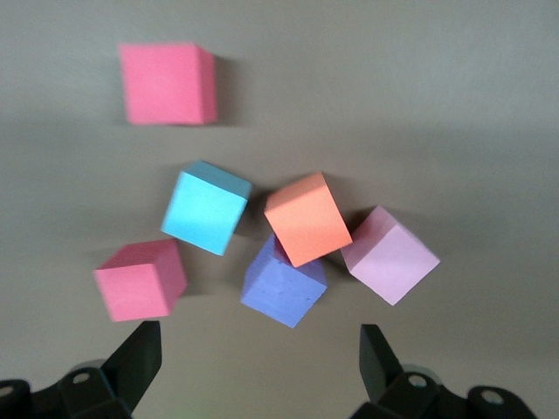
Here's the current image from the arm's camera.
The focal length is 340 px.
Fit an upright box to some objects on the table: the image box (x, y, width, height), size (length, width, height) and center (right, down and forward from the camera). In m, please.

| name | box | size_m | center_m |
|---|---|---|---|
| pink cube | [119, 44, 98, 81] | [0.063, 0.058, 0.062] | [-0.090, -0.106, 0.293] |
| cyan cube | [161, 161, 91, 94] | [0.064, 0.061, 0.059] | [-0.066, -0.006, 0.326] |

